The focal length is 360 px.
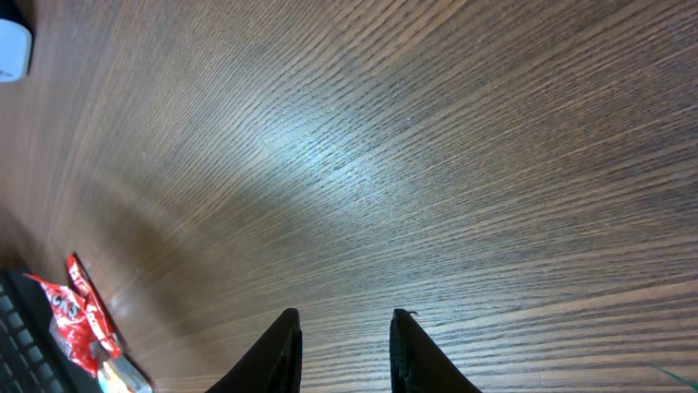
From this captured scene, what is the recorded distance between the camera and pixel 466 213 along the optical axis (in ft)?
0.50

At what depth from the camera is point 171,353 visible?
0.40m

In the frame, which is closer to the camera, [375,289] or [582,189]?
[582,189]

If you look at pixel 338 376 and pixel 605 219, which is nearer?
pixel 605 219

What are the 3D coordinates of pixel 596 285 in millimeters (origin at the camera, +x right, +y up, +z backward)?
(95, -34, -133)

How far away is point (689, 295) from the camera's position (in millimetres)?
118

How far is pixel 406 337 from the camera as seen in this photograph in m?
0.07

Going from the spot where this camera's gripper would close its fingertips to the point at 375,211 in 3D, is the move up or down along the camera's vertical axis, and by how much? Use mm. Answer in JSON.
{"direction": "up", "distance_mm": 27}

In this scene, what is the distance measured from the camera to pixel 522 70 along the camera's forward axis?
0.12m

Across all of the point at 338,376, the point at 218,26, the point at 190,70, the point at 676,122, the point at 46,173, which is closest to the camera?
the point at 676,122

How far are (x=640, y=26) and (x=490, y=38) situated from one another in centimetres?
4.2

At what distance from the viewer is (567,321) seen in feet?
0.47

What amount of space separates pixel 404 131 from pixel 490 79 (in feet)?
0.13

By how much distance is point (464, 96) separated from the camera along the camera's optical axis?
0.14m

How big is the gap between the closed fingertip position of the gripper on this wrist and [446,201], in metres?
0.08

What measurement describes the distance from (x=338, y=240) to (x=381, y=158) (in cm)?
5.7

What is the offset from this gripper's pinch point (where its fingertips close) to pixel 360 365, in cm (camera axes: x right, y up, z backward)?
(1.0, -7.3, -13.0)

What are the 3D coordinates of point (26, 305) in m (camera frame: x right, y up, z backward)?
(-0.596, -0.204, -0.655)

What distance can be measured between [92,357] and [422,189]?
2.030ft

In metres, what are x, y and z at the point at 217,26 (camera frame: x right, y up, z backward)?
(-0.071, 0.094, -0.195)

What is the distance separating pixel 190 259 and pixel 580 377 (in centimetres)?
28.0

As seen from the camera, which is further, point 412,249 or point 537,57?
point 412,249

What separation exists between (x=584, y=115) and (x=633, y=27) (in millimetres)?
27

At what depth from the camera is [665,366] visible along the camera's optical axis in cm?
12.9

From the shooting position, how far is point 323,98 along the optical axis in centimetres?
17.3

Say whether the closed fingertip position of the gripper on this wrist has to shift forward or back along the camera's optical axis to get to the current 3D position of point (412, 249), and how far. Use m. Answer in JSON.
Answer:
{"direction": "forward", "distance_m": 0.079}

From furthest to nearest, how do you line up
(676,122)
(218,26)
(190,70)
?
(190,70), (218,26), (676,122)
